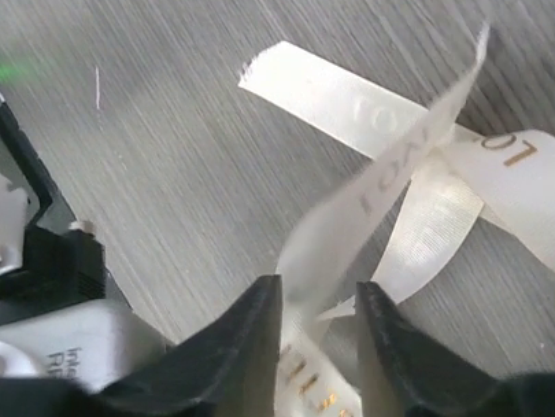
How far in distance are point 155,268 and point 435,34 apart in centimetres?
22.0

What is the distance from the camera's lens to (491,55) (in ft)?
0.500

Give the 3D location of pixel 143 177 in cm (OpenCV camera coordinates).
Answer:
(-7.1, -1.6, 29.6)

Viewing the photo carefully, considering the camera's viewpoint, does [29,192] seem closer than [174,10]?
No

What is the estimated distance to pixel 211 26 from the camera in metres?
0.221

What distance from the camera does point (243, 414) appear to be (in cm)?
8.3

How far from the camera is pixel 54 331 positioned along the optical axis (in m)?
0.087

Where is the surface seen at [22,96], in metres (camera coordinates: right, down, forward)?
(-0.158, -0.069, 0.349)

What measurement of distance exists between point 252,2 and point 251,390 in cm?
15.5

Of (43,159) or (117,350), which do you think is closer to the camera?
(117,350)

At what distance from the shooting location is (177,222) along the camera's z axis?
0.290m

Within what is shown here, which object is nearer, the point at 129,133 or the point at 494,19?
the point at 494,19

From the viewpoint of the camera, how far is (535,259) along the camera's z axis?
0.543 feet

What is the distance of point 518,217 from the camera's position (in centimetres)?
15.7

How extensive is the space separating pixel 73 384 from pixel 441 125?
150 millimetres

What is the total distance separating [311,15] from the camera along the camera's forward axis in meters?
0.188

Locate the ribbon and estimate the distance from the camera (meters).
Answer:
[529, 189], 0.154 meters
